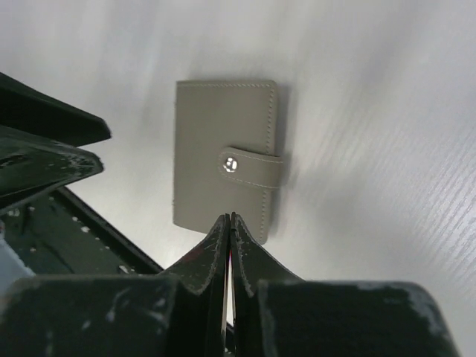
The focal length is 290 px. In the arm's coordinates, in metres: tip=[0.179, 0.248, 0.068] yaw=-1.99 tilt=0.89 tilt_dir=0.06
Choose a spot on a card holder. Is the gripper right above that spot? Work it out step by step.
Card holder: at (227, 166)
Going straight down, the gripper lands at: (263, 206)
Error right in the image ≈ -0.025 m
Error up in the image ≈ 0.025 m
Image right, in the arm's axes = (cos(yaw), sin(yaw)) = (cos(-1.99), sin(-1.99)) = (-0.407, -0.913)
Image up, in the arm's axes = (-sin(yaw), cos(yaw)) = (0.913, -0.407)
Move = error right × image right + error up × image up = -0.025 × (-0.407, -0.913) + 0.025 × (0.913, -0.407) = (0.033, 0.013) m
Target = tip + move = (0.179, 0.248) + (0.033, 0.013) = (0.212, 0.261) m
Length of the move = √(0.033² + 0.013²) = 0.035 m
Lined up (within 0.02 m)? 0.035 ≥ 0.02, so no
